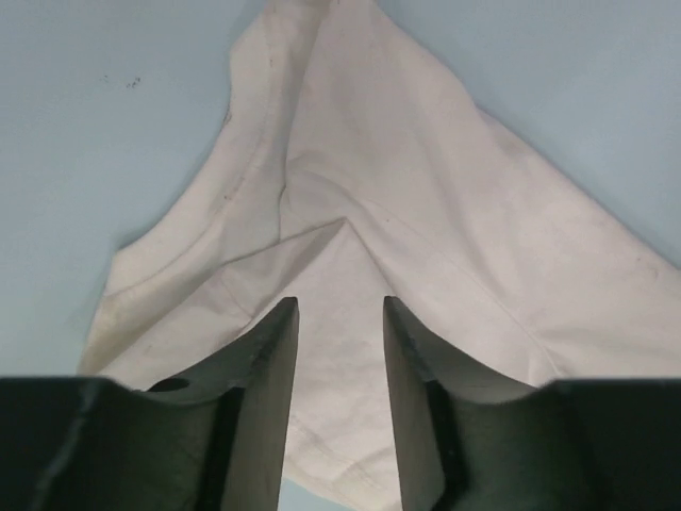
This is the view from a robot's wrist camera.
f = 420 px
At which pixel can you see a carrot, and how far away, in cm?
can't see any carrot

Point to a cream shirt, then give the depth in cm.
(404, 192), 22.2 cm

